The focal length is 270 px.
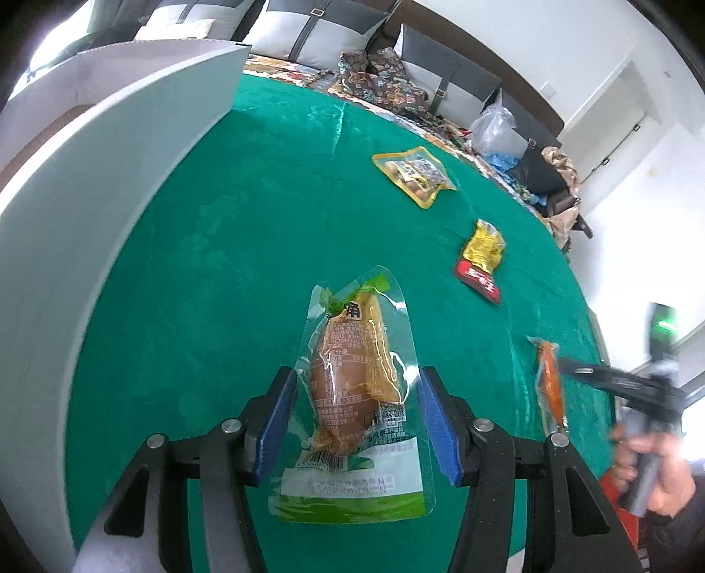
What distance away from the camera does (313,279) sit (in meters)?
0.191

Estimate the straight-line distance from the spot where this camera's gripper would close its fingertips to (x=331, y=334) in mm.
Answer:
23

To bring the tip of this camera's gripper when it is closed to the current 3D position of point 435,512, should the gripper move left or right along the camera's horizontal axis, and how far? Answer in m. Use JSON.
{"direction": "right", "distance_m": 0.054}

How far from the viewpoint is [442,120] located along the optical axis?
1003 mm

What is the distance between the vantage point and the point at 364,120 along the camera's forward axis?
1.399 ft

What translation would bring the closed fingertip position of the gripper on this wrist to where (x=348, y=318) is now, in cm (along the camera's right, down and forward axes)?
(-0.4, -2.6, 1.1)

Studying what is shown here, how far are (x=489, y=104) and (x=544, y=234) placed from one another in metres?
0.961

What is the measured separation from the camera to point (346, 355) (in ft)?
0.424

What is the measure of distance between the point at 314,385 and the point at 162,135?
8.37 inches

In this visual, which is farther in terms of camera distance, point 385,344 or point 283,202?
point 283,202

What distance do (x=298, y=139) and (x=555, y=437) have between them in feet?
1.194

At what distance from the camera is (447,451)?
2.88 inches

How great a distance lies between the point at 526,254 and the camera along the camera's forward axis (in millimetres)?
435

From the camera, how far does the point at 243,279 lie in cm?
16.6

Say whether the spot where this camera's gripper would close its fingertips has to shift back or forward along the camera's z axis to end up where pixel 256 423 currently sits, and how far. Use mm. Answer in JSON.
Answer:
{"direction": "back", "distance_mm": 56}

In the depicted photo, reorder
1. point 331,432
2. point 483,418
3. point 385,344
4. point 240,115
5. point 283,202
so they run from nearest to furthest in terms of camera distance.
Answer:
1. point 483,418
2. point 331,432
3. point 385,344
4. point 283,202
5. point 240,115

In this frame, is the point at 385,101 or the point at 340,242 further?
the point at 385,101

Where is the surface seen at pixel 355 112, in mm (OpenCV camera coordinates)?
(0, -372, 438)

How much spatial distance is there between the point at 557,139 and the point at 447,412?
2.073 metres

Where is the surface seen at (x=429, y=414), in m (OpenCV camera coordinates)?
(0.029, 0.044, 0.098)

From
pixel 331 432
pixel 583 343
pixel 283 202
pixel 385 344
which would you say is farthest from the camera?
pixel 583 343

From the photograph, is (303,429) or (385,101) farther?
(385,101)

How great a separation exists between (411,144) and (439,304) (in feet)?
1.228

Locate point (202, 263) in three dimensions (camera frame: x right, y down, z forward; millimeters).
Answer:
(-102, -25, 158)

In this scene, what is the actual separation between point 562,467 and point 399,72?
1371 millimetres

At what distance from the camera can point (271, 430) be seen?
7.7 cm

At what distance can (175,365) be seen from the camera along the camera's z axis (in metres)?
0.121
